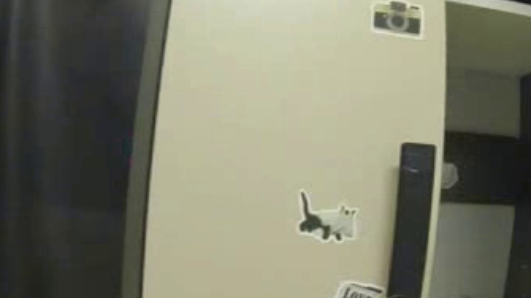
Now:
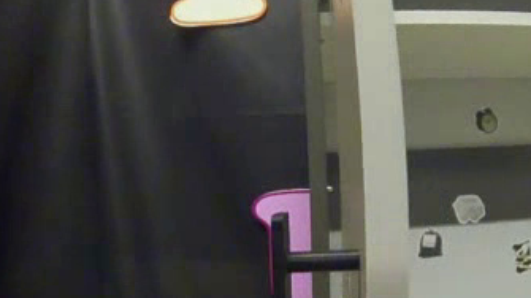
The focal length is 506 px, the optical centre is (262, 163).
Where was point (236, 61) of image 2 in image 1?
[143, 20]
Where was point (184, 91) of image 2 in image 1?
[90, 43]
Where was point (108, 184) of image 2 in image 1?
[6, 127]
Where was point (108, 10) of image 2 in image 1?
out of view
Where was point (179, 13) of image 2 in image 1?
out of view
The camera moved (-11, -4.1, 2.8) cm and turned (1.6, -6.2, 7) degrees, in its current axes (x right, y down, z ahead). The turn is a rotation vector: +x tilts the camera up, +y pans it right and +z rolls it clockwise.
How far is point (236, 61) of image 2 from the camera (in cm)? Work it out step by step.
Same point in image 1: (143, 20)
Lens distortion: too large to triangulate
Depth ≈ 89.3 cm
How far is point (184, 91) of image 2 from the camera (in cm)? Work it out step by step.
Same point in image 1: (90, 43)
Lens distortion: too large to triangulate
Depth ≈ 89.5 cm
